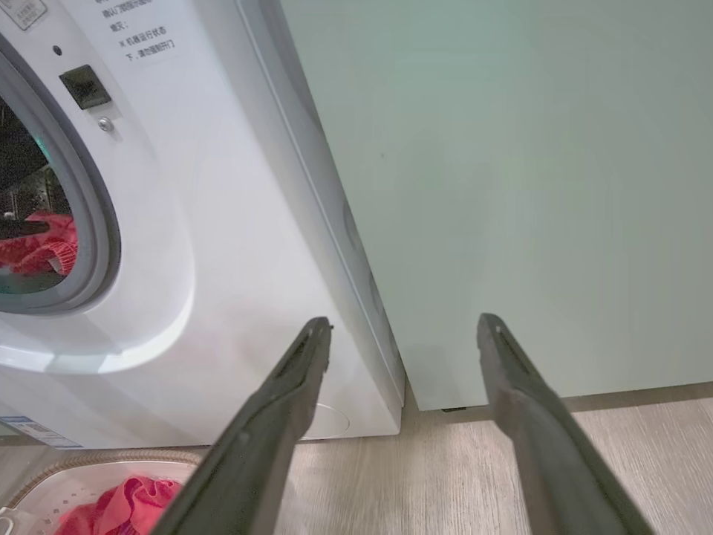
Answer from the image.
**Is the camera closer to the spot at (413,310) than to the pale green cabinet at pixel (594,186)?
(A) Yes
(B) No**
B

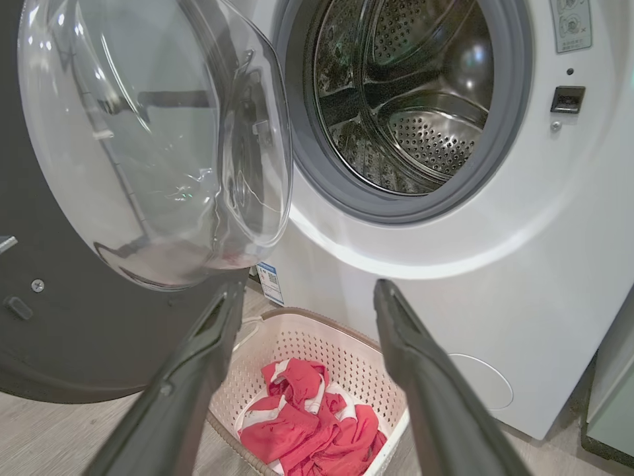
**Is the camera closer to the drum at pixel (411,100) than to the basket at pixel (339,331)?
(A) Yes
(B) No**
B

